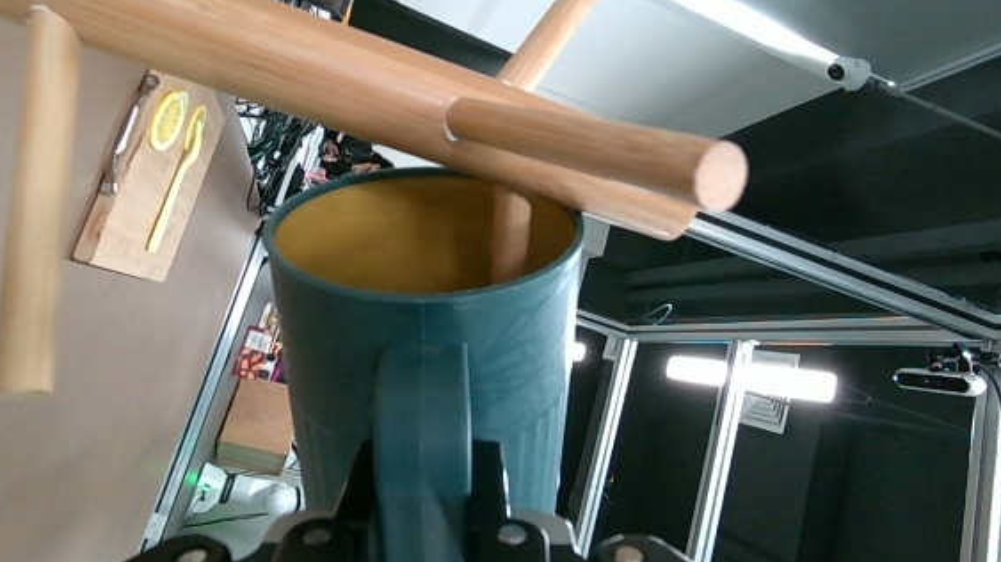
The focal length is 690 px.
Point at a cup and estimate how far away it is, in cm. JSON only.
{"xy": [418, 358], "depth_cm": 14.0}
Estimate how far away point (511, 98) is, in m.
0.155
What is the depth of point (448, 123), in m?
0.156
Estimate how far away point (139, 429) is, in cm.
120.6
